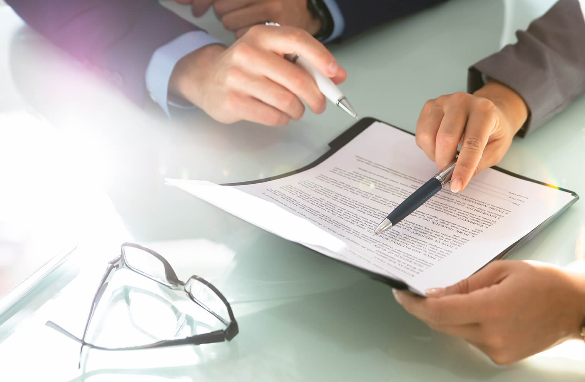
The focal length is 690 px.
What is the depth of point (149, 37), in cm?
73.4
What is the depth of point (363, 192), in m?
0.577
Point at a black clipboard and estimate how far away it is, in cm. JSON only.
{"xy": [361, 128], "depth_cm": 66.7}
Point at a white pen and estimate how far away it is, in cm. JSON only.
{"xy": [320, 81], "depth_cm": 63.2}
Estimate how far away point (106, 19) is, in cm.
75.6
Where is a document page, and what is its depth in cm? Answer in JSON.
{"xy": [374, 192], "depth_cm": 57.7}
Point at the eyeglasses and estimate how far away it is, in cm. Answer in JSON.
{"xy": [169, 281], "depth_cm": 52.6}
